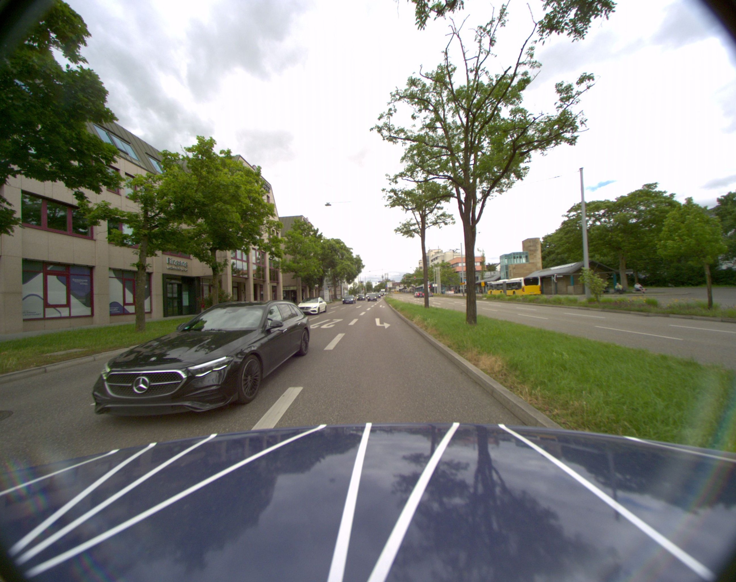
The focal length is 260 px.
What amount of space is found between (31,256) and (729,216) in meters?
69.5

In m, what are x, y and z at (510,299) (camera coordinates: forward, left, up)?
(30.69, -16.73, -0.71)

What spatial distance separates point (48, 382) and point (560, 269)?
53.5 metres

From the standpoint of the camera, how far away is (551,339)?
750 centimetres

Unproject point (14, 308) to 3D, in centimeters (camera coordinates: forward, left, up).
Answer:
(1186, 1626, -65)

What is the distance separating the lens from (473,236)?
9864mm

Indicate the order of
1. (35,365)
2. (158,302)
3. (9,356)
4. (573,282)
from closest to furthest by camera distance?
(35,365), (9,356), (158,302), (573,282)

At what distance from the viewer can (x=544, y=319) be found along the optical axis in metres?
13.9

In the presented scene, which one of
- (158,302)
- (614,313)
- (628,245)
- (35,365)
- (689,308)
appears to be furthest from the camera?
(628,245)

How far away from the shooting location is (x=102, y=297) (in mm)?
15542

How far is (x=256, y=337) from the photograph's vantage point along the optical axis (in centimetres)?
457

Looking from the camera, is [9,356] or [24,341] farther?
[24,341]

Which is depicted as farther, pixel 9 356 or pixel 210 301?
pixel 210 301

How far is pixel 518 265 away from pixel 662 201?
28039 millimetres

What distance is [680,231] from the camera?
43.7ft

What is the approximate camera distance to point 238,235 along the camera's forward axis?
1717 cm

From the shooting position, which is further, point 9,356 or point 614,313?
point 614,313

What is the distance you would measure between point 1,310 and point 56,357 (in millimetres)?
9280

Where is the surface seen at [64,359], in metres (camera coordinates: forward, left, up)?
(6.65, 7.85, -1.70)

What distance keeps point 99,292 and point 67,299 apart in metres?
1.38

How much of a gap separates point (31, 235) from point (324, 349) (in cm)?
1646

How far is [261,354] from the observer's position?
4.24m

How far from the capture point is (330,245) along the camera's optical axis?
44.7 m
